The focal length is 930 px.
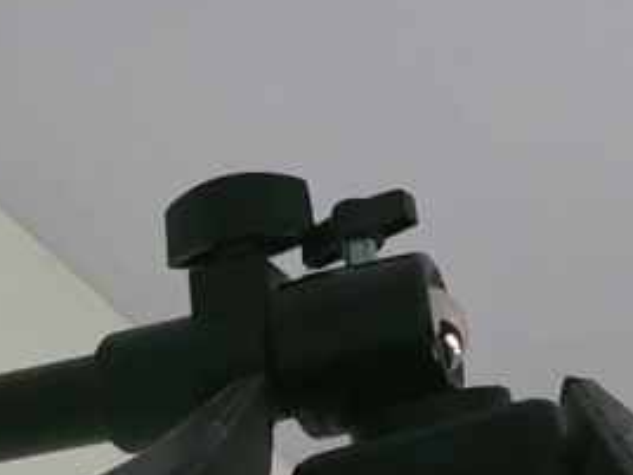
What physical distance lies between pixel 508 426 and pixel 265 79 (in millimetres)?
217

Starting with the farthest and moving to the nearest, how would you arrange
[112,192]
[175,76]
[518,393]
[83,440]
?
[518,393]
[112,192]
[175,76]
[83,440]

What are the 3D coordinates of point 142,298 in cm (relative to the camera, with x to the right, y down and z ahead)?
(-7.5, 2.8, 41.7)

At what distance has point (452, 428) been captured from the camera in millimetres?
111

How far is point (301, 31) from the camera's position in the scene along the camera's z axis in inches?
11.56

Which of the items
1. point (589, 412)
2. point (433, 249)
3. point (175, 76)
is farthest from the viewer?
point (433, 249)

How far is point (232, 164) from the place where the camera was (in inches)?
13.55

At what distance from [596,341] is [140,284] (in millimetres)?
231

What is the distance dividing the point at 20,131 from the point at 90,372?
184 mm

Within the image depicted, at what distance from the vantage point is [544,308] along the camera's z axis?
1.437 feet

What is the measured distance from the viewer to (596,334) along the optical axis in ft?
1.520

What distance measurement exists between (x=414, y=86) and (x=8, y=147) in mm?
141

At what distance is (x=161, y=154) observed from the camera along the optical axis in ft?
1.114

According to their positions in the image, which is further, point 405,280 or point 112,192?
point 112,192

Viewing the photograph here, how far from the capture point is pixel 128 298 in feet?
1.368

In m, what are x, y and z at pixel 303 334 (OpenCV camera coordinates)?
(-0.002, 0.016, 0.148)

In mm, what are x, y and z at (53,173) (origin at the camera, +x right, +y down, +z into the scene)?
(-93, -22, 345)

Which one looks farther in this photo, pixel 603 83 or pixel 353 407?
pixel 603 83

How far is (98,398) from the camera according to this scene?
6.35 inches

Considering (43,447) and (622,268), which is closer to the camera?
(43,447)

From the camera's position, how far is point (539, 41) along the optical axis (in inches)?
11.73

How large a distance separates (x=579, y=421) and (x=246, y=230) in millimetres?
67

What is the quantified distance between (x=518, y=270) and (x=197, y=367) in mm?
280
